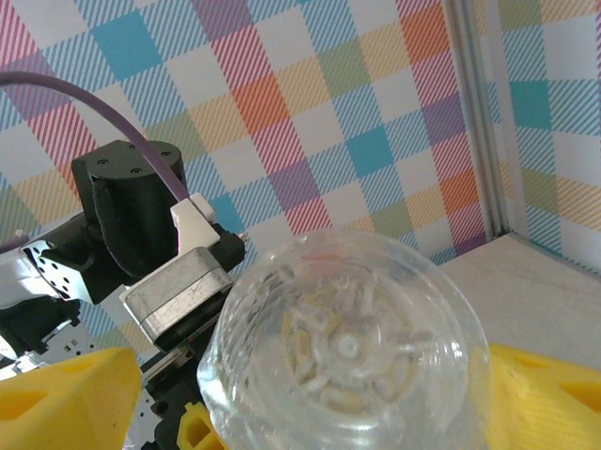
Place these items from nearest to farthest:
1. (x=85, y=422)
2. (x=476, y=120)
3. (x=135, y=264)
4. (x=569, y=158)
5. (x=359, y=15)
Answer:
1. (x=85, y=422)
2. (x=135, y=264)
3. (x=569, y=158)
4. (x=359, y=15)
5. (x=476, y=120)

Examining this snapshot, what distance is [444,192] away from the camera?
844 mm

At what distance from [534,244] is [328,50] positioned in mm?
604

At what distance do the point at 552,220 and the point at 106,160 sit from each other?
0.799 m

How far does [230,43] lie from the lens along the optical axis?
0.654 metres

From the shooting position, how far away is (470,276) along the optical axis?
76.7 centimetres

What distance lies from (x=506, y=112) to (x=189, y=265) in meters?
0.760

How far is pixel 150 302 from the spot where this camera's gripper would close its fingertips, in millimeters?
92

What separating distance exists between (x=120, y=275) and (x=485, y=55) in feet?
2.472

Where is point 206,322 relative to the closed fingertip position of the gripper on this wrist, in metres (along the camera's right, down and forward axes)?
(-0.045, 0.011, 0.085)

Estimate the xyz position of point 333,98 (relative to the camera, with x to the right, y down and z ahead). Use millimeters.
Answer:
(74, -250, 721)

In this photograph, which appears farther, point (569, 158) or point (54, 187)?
point (54, 187)

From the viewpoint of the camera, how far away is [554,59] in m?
0.572

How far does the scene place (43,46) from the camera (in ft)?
1.988

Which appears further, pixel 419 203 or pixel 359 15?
pixel 419 203

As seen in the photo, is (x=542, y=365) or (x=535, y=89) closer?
(x=542, y=365)

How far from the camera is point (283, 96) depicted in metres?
0.701

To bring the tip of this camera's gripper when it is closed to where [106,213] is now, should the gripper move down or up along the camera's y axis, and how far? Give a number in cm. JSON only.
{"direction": "up", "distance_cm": 4.3}

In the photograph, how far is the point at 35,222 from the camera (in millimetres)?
699

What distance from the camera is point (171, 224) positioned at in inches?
9.24

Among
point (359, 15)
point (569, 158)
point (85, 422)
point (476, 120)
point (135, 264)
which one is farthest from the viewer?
point (476, 120)

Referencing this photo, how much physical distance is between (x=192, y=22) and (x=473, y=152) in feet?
2.076

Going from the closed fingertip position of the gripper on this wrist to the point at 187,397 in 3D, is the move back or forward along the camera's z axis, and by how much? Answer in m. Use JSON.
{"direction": "forward", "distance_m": 0.092}

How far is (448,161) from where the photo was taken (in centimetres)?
81.8

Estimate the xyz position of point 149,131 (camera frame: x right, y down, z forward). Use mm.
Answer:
(-270, -175, 679)

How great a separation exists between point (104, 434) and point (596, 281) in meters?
0.795

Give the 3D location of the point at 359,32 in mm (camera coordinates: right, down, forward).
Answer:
(118, -364, 686)
